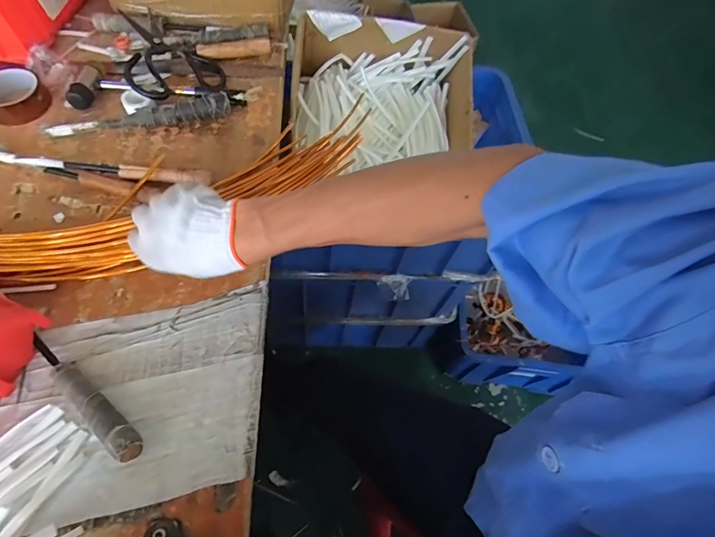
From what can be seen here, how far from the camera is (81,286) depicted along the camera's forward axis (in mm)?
439

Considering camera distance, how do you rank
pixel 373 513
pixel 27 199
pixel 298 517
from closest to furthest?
pixel 27 199, pixel 373 513, pixel 298 517

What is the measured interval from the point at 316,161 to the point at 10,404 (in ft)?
1.545

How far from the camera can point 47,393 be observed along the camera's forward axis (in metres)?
0.371

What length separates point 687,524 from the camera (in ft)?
0.752

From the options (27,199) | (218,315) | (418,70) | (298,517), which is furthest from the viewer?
(298,517)

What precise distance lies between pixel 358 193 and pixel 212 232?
0.150m

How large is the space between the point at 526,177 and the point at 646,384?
153 millimetres

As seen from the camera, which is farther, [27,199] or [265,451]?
[265,451]

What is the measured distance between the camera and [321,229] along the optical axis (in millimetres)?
360

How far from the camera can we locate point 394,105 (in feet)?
2.674

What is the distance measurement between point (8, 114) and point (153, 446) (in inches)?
22.55

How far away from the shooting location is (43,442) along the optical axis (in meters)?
0.345

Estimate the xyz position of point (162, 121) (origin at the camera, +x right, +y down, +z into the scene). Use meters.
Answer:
(-0.299, -0.223, 0.578)

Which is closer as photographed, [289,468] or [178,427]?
[178,427]

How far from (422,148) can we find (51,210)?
64.8 centimetres

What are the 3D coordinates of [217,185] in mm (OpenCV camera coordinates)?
(-202, -119, 542)

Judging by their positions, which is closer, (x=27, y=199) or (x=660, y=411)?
(x=660, y=411)

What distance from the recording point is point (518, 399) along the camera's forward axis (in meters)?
1.291

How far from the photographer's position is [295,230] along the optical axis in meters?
0.359

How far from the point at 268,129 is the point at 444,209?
397 millimetres

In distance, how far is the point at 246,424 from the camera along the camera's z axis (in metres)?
0.382

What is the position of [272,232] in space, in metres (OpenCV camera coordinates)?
(-0.082, -0.034, 0.361)
